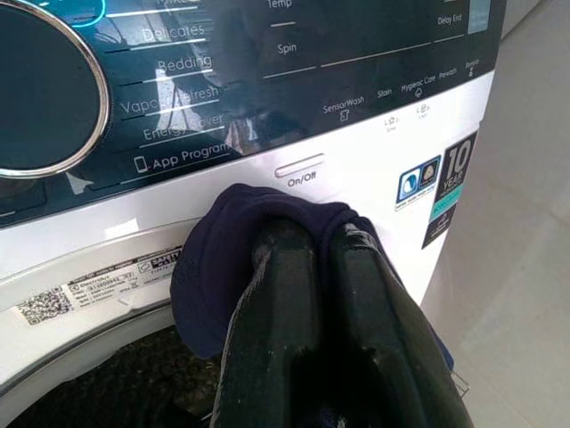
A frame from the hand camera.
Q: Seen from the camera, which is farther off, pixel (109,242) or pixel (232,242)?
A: pixel (109,242)
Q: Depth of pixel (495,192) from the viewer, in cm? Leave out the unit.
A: 42.7
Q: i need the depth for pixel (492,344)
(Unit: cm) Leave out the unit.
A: 51.7
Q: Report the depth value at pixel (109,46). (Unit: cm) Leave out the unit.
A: 12.5
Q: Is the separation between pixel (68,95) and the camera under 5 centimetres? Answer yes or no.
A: No
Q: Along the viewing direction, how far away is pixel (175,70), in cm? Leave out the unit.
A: 14.1
